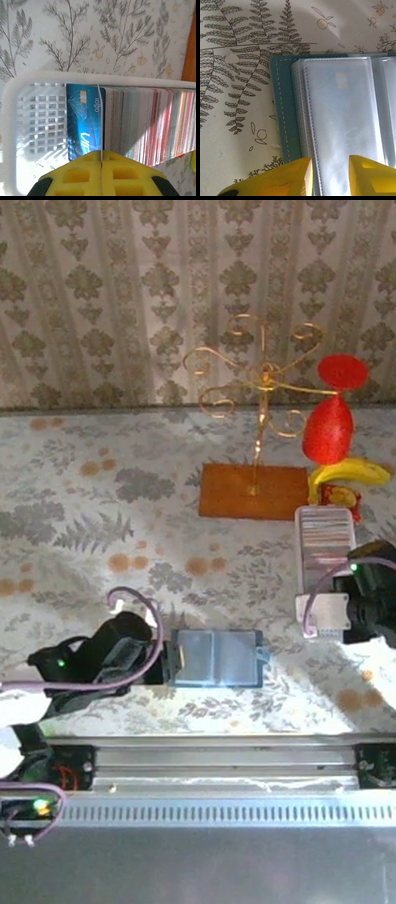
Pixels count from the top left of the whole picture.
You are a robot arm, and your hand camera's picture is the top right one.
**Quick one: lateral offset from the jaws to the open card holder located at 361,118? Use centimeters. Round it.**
right by 2

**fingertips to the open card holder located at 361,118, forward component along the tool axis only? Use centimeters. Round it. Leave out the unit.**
5

